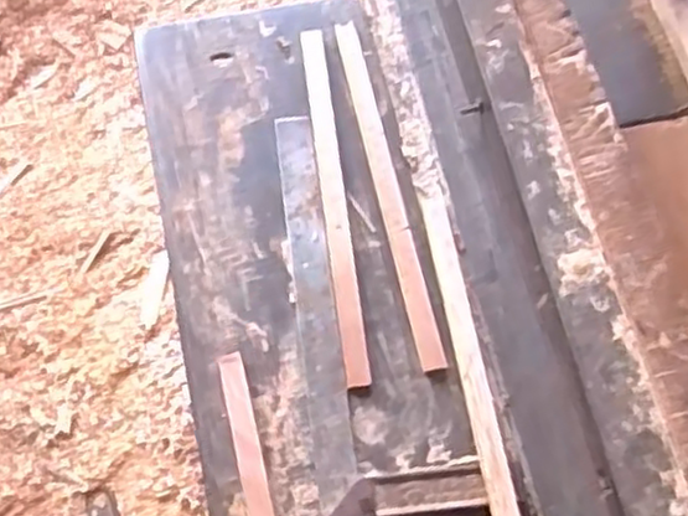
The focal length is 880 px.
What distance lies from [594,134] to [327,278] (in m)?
0.211

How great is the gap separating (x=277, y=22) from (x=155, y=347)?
69.6 centimetres

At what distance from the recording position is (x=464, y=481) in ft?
1.909

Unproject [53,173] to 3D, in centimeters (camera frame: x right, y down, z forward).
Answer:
(-48.8, -14.3, 146.4)

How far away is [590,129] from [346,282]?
0.201 m

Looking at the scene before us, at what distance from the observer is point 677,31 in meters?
0.712

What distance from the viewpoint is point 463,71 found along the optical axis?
676mm

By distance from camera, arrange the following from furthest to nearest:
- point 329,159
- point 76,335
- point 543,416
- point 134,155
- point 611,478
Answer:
point 134,155 → point 76,335 → point 329,159 → point 543,416 → point 611,478

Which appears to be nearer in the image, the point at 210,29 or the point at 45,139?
the point at 210,29

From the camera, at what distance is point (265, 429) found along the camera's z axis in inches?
23.55

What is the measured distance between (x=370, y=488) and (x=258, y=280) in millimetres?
168

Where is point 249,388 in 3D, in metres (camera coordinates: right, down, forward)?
(-0.065, 0.090, 0.604)

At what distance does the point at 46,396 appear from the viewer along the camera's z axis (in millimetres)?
1286

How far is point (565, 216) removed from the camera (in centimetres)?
61.3

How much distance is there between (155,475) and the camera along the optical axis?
123.9cm

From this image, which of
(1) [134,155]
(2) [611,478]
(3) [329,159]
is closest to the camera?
(2) [611,478]

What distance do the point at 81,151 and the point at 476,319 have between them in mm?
1020

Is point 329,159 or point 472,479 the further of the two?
point 329,159

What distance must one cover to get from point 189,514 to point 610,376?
803 mm

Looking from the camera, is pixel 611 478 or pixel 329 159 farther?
pixel 329 159

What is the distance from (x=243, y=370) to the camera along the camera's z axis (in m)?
0.606

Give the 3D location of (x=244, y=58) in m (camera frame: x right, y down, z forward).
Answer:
(-0.080, -0.159, 0.706)

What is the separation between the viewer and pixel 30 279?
136.6 centimetres
